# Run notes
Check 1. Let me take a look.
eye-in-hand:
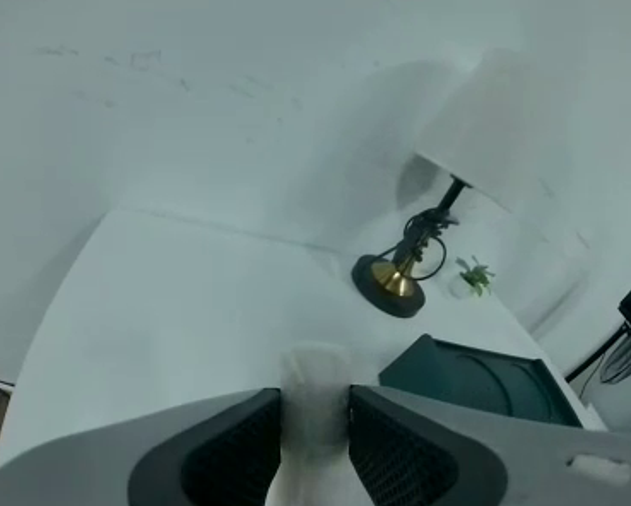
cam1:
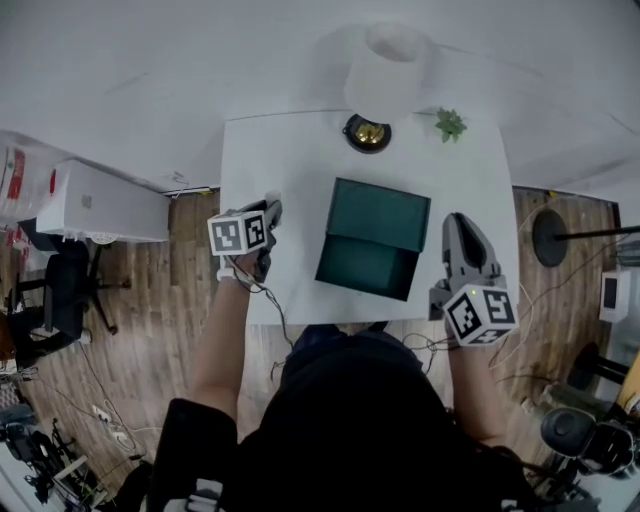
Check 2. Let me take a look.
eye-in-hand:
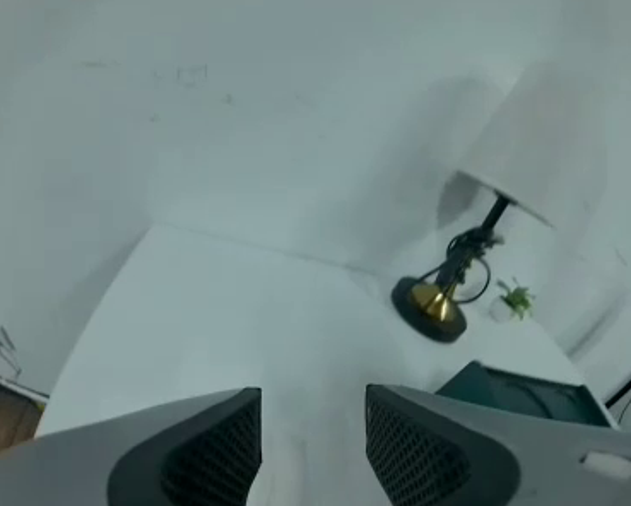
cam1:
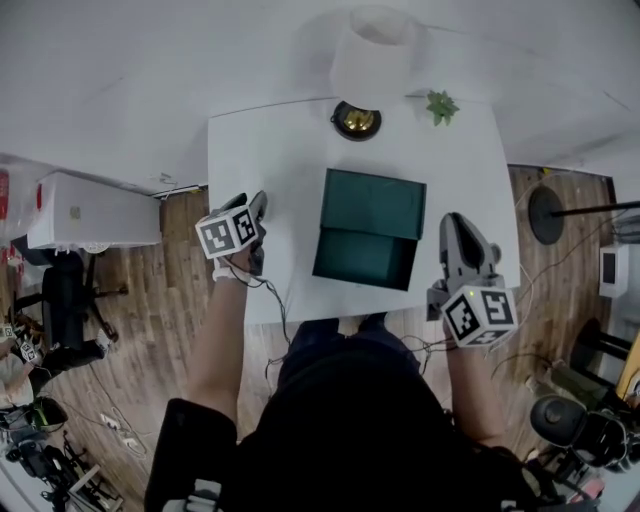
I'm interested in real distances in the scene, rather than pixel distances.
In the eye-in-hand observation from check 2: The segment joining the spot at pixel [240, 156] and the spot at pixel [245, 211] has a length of 2.8 inches.
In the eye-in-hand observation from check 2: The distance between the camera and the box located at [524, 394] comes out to 8.1 inches.
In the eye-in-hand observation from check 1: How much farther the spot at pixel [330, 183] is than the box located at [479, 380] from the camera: 5.7 inches.
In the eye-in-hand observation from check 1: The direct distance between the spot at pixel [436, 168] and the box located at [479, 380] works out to 12.7 inches.
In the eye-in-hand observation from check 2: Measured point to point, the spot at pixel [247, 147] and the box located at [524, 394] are 16.6 inches apart.
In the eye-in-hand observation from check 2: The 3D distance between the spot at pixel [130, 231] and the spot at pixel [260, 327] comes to 9.4 inches.
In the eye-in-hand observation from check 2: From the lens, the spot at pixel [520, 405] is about 7.5 inches away.
